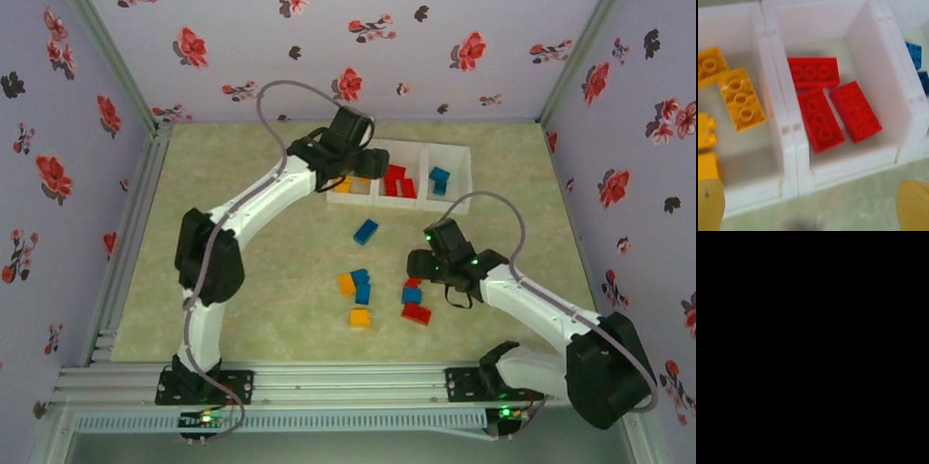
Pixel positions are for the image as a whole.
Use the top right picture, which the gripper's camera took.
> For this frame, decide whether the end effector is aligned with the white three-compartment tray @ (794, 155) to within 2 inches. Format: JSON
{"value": false}
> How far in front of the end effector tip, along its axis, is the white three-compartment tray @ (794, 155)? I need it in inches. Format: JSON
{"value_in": 3.6}
